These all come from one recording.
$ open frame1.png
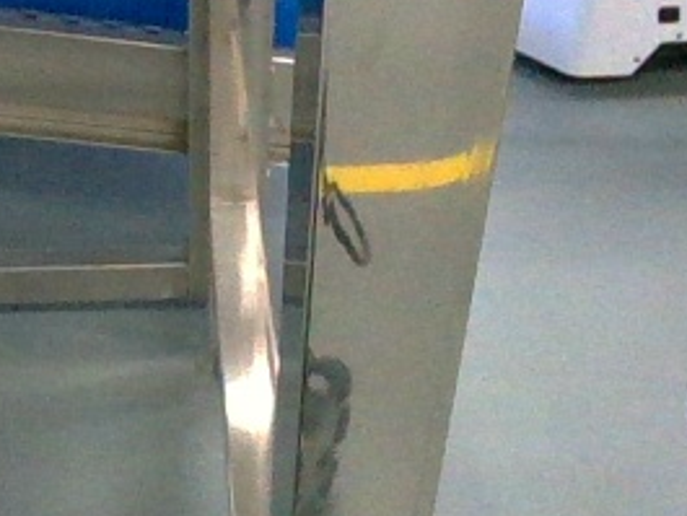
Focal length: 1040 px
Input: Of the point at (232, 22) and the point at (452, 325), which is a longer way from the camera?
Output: The point at (232, 22).
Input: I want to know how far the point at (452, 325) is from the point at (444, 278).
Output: Roughly 1.6 cm.
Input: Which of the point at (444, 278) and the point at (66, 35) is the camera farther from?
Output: The point at (66, 35).
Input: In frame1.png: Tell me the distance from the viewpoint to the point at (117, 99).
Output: Roughly 87.4 cm.
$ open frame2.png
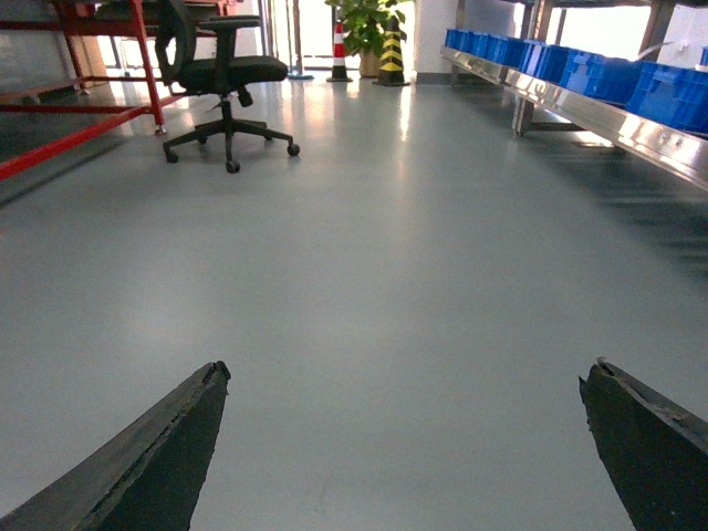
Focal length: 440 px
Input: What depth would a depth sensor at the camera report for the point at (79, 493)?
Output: Roughly 6.5 cm.
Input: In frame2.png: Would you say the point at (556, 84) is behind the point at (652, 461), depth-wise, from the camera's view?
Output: Yes.
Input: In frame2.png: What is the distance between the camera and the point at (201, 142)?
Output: Roughly 247.1 cm.
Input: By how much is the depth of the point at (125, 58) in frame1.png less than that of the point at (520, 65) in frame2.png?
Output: 146.8 cm.
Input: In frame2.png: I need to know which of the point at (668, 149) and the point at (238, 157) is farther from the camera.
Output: The point at (238, 157).
